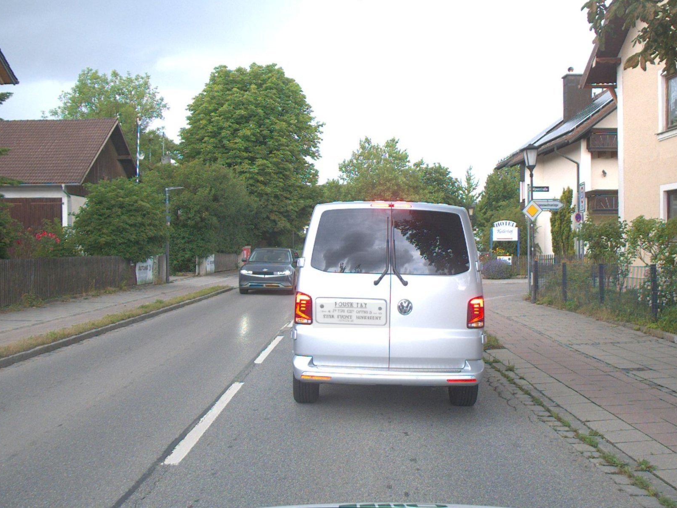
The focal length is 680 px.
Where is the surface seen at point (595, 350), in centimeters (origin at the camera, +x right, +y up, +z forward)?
(385, -138, 1013)

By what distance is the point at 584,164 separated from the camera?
36.4 m

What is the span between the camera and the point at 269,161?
48717 mm

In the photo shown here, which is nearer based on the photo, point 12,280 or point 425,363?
point 425,363

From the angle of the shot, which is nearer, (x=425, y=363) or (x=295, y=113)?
(x=425, y=363)

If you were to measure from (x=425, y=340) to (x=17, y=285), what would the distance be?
41.5 feet

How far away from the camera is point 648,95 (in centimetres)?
1798

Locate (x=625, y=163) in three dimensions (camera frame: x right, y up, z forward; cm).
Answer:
(819, 247, 1931)

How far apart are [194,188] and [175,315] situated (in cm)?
2121

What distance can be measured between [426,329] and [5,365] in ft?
19.2

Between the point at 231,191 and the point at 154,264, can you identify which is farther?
the point at 231,191

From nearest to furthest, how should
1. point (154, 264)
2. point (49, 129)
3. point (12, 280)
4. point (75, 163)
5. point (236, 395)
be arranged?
point (236, 395), point (12, 280), point (154, 264), point (75, 163), point (49, 129)

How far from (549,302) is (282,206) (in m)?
32.3

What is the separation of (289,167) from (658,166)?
109 feet

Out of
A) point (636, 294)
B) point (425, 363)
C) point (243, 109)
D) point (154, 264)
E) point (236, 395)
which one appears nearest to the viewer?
point (425, 363)

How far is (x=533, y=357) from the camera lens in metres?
9.77

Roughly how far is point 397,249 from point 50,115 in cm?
4721

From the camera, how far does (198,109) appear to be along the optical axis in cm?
5140

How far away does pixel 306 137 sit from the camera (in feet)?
171

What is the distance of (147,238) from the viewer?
23622 mm

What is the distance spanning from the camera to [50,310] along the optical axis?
15938 mm

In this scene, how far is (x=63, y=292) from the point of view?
1825 centimetres

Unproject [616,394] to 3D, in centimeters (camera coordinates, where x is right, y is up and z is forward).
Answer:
(294, -142, 715)
